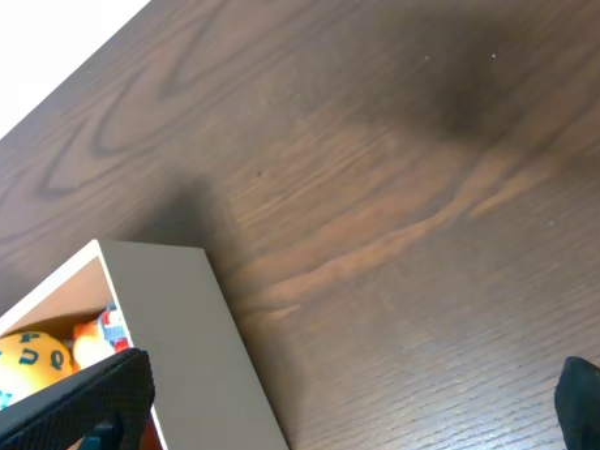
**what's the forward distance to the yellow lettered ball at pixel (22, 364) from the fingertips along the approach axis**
156mm

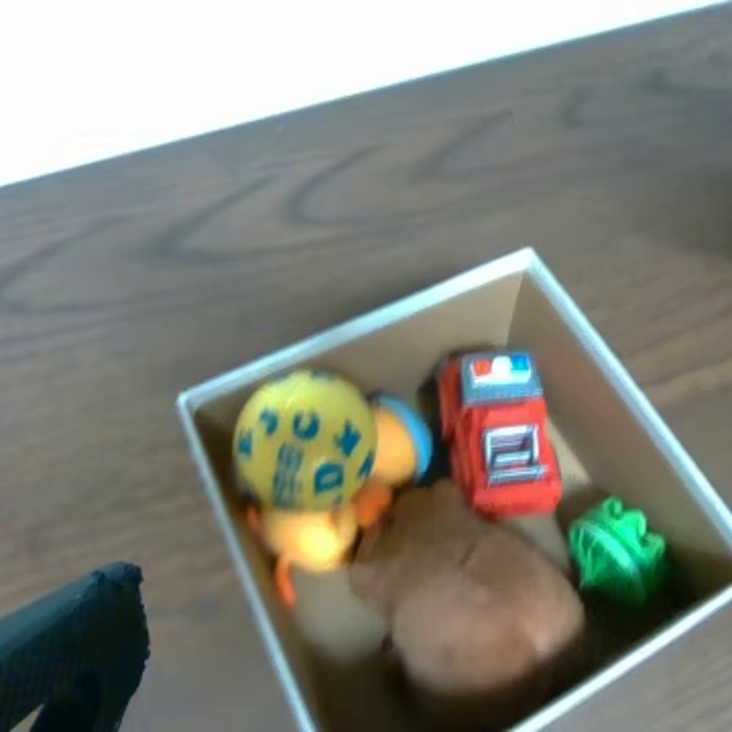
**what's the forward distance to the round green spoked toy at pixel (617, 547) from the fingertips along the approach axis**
179mm

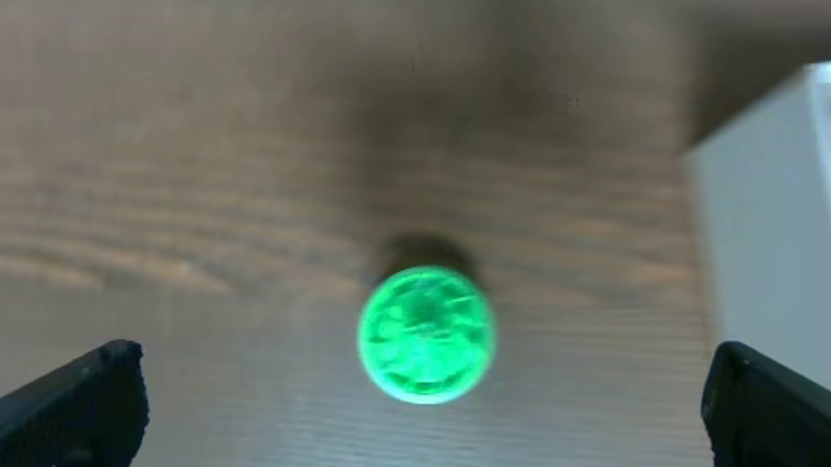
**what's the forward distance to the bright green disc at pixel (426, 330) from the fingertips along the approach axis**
105mm

